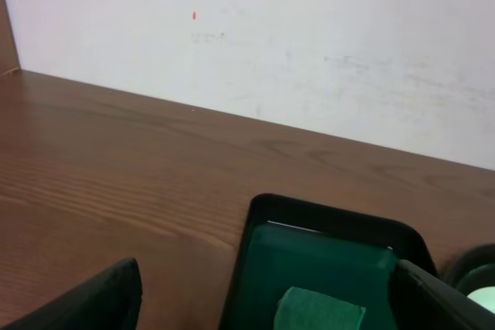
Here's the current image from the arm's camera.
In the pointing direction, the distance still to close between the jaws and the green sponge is 0.092 m.
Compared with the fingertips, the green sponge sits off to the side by 0.037 m to the right.
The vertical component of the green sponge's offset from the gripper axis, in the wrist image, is 0.135 m down.
